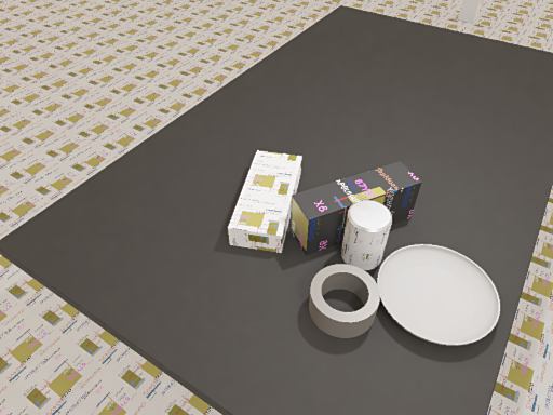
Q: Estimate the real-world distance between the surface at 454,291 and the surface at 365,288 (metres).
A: ~0.164 m
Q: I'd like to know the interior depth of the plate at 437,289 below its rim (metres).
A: ~0.022 m
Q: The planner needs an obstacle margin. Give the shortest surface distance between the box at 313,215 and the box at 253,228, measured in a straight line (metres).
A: ~0.006 m
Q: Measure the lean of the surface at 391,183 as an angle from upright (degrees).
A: ~90 degrees
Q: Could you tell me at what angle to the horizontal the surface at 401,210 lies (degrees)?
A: ~90 degrees
